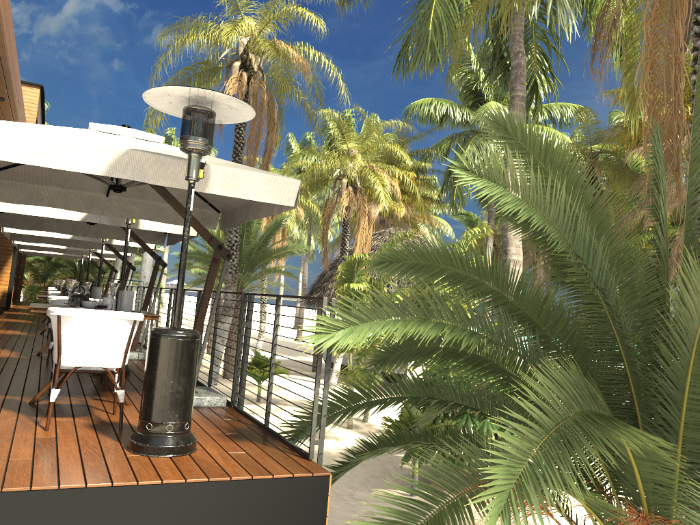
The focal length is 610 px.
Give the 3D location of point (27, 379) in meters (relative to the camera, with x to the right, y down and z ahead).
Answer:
(-3.06, 1.22, 5.75)

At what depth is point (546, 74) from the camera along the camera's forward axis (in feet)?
44.5

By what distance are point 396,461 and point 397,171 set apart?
12557 mm

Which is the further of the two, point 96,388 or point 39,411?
point 96,388

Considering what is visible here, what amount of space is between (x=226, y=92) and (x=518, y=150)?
14.9 m

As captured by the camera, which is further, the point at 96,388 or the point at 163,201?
the point at 163,201

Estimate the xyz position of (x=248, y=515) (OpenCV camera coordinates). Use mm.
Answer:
(-542, 1413, 3233)

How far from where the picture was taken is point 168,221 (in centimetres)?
651

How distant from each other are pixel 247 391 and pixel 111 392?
12.9 metres

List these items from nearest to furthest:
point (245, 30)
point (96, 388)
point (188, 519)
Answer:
point (188, 519) < point (96, 388) < point (245, 30)

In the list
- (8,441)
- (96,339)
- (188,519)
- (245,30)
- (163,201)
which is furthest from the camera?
(245,30)

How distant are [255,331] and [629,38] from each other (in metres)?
47.3

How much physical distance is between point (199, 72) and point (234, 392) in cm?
1674

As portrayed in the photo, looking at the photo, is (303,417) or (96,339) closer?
(96,339)

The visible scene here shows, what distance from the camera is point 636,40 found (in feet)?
29.4

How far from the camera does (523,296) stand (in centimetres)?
471

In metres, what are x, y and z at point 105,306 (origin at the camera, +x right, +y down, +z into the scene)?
(-1.94, 0.44, 4.80)

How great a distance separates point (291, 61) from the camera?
17195 mm

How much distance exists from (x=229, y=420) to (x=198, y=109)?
236 cm

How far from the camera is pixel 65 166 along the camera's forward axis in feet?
12.8

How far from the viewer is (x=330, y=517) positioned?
7.95 m

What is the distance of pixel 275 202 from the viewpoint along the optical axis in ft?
14.8

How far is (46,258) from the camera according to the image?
30700 mm
